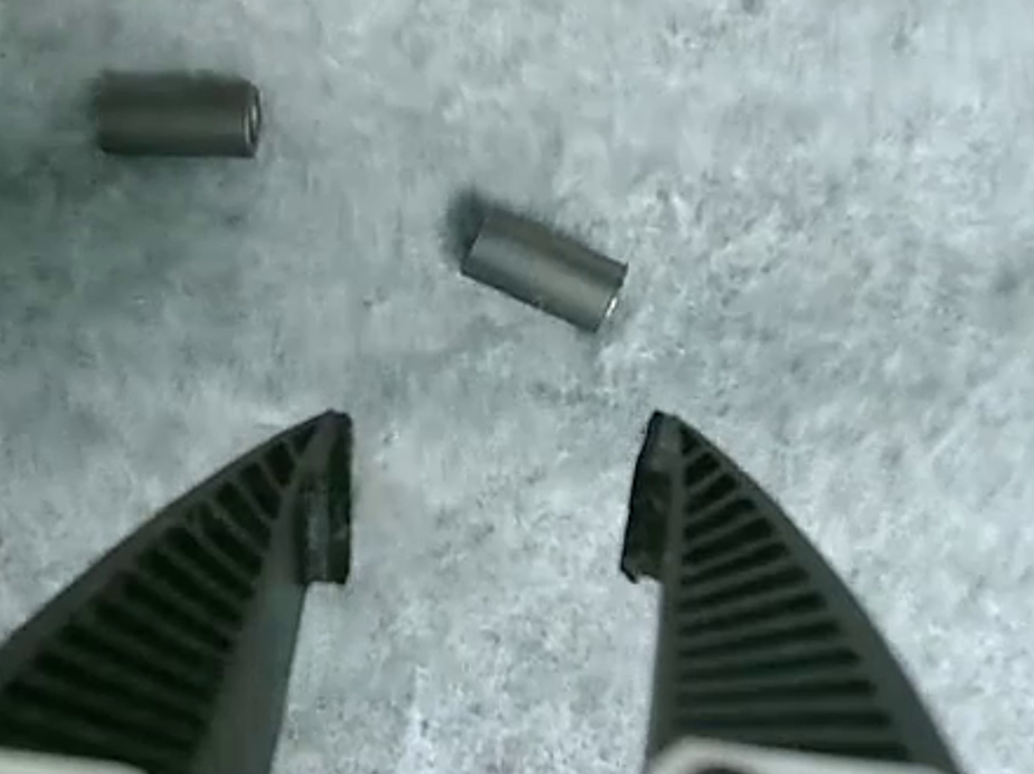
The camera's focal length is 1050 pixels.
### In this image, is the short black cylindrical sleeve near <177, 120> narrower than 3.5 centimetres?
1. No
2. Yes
2.

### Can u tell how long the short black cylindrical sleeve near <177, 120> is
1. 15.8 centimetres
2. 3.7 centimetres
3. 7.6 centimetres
2.

